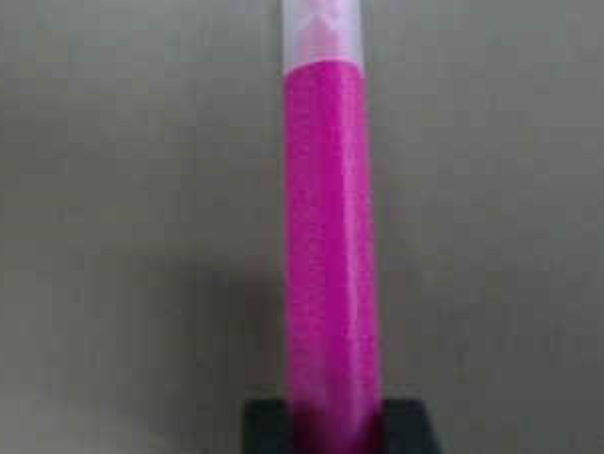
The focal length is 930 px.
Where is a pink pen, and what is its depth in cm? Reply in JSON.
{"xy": [334, 376], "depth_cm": 14.5}
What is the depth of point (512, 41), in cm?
20.0
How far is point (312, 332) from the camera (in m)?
0.149
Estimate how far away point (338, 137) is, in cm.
16.1
